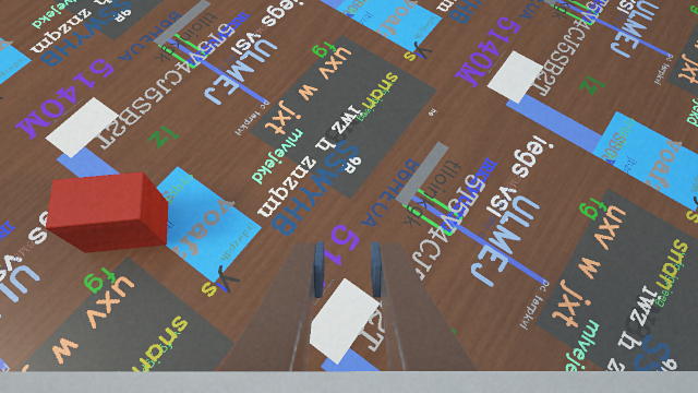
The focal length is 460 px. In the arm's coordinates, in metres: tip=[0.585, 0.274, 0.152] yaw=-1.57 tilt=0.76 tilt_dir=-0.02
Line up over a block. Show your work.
Block: pixel (108, 212)
Going straight down, the gripper lands at: (344, 301)
Gap right in the image ≈ -0.092 m
Gap up in the image ≈ 0.027 m
Image right, in the arm's axes = (cos(yaw), sin(yaw)) = (cos(-1.57), sin(-1.57)) = (0.001, -1.000)
Image up, in the arm's axes = (-sin(yaw), cos(yaw)) = (1.000, 0.001)
Move = gap right × image right + gap up × image up = -0.092 × (0.001, -1.000) + 0.027 × (1.000, 0.001) = (0.027, 0.092) m
Goal = tip + move = (0.585, 0.274) + (0.027, 0.092) = (0.612, 0.366) m
Distance to move = √(0.027² + 0.092²) = 0.096 m
Lined up before the move (within 0.02 m)? 0.096 ≥ 0.02, so no
